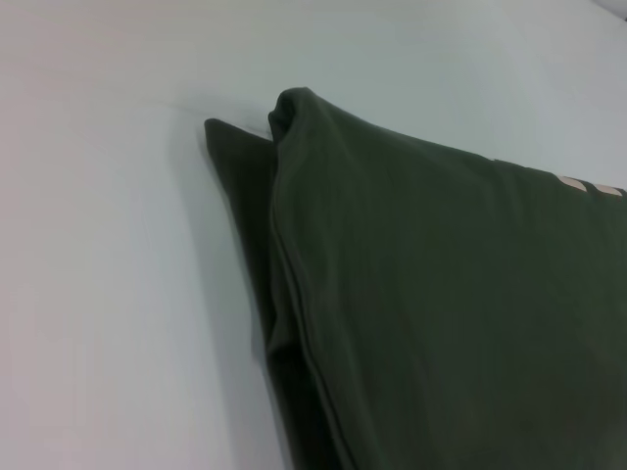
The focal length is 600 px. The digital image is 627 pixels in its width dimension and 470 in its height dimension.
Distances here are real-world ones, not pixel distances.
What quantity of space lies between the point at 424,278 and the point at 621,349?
13.9cm

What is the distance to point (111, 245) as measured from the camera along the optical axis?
0.224m

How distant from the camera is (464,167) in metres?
0.387

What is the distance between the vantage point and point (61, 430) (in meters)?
0.176

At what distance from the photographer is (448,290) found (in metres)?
0.299

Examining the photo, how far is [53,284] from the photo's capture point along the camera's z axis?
0.204m

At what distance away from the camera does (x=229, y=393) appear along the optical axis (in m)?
0.209

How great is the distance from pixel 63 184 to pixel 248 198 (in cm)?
7.9

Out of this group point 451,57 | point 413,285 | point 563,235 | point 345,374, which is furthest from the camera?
point 451,57

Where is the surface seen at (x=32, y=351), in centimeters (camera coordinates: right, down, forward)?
(-8.4, 3.5, 18.6)

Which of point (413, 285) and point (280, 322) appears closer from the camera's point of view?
point (280, 322)

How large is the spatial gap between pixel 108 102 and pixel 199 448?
162 mm

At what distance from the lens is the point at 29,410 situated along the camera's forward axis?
0.574ft

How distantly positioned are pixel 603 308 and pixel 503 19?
398mm

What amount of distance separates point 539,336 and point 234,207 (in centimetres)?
17.4

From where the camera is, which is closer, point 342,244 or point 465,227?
point 342,244

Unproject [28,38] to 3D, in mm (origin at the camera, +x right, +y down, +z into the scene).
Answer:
(-125, -90, 272)

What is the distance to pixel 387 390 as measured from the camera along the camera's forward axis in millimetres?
240

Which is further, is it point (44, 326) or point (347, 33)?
point (347, 33)

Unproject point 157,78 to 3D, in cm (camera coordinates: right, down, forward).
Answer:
(-7.4, -8.0, 29.9)

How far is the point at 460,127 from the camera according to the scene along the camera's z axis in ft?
1.408

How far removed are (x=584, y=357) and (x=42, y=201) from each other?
276 mm

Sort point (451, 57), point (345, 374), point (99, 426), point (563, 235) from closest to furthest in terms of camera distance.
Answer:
point (99, 426) → point (345, 374) → point (563, 235) → point (451, 57)
